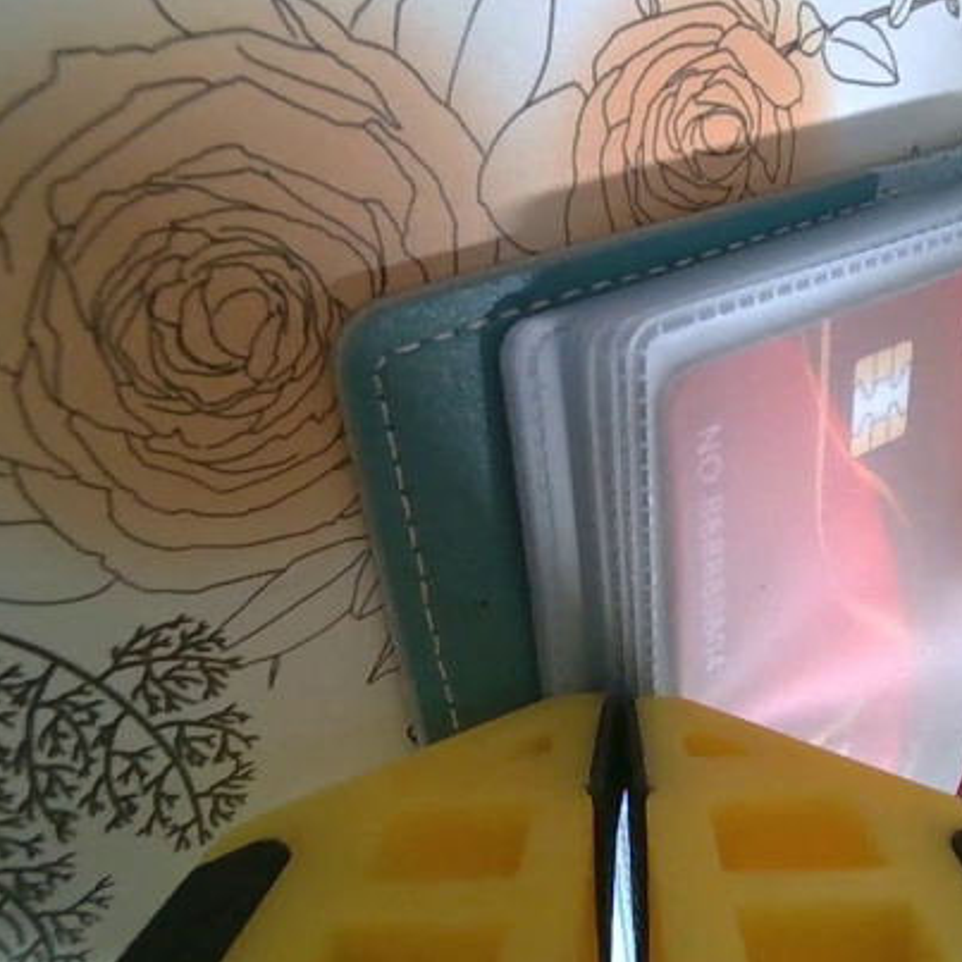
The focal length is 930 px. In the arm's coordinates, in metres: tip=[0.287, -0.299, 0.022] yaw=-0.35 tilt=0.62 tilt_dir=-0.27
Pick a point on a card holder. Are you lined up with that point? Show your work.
Card holder: pixel (438, 469)
Where the gripper would land if lowered vertically: (569, 687)
Offset right in the picture: about -0.015 m
Offset up in the picture: about 0.033 m
Picture right, in the arm's axes = (cos(yaw), sin(yaw)) = (cos(-0.35), sin(-0.35)) = (0.939, -0.343)
Picture up, in the arm's axes = (-sin(yaw), cos(yaw)) = (0.343, 0.939)
Move = offset right * picture right + offset up * picture up = -0.015 * (0.939, -0.343) + 0.033 * (0.343, 0.939) = (-0.003, 0.036) m
New position = tip + move = (0.287, -0.299) + (-0.003, 0.036) = (0.284, -0.263) m
Length of the move = sqrt((-0.003)^2 + 0.036^2) = 0.036 m
Lined up (within 0.02 m)? 0.036 >= 0.02, so no
